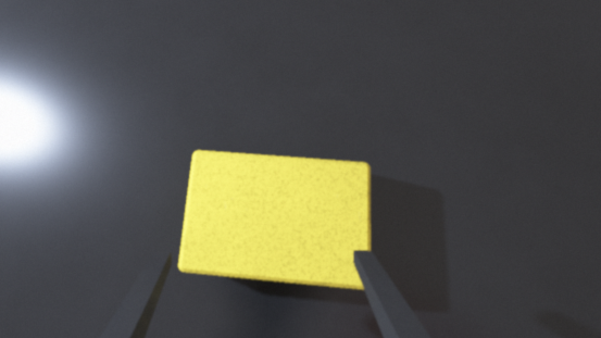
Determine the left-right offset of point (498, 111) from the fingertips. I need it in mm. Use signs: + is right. 155
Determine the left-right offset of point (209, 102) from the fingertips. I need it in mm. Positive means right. -36
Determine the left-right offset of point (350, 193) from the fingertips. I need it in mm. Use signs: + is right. 48
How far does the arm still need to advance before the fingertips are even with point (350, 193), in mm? 41
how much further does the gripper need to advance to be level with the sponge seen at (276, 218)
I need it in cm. 3.6
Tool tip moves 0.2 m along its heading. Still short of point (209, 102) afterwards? No
